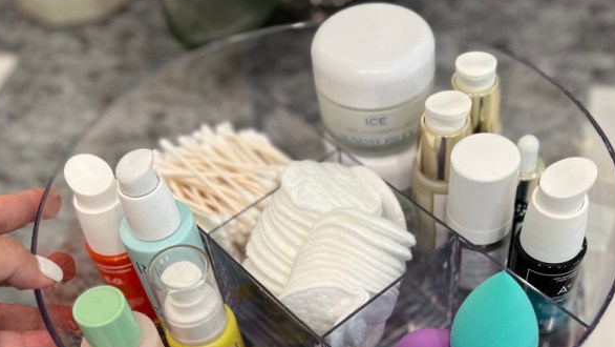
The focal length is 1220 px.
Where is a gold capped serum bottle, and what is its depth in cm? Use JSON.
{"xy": [439, 147], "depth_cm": 61.0}
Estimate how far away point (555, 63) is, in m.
0.786
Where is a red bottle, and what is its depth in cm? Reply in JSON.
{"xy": [105, 227], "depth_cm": 60.0}
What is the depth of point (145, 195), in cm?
56.6
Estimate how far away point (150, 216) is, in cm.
57.2
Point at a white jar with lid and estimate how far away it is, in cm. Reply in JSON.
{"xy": [375, 79], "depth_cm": 61.9}
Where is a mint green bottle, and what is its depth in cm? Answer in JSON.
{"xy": [150, 216], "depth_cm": 57.2}
